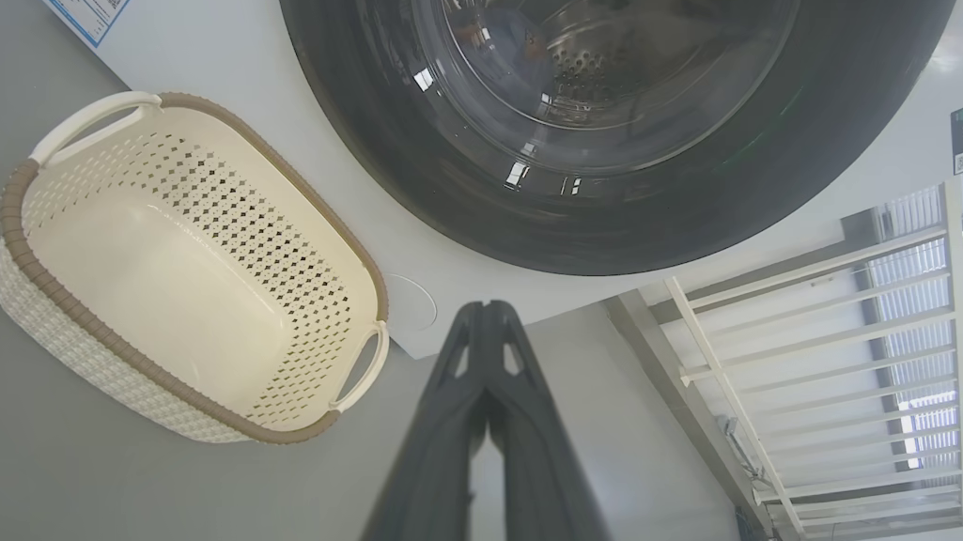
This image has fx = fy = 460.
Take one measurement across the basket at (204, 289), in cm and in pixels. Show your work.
True size ≈ 28.5 cm
Opposite edges: (40, 143), (341, 411)
Size in pixels = sqrt((341 - 40)^2 + (411 - 143)^2) = 403 px
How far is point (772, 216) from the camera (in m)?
0.374
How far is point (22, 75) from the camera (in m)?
0.389
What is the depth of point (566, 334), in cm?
122.7
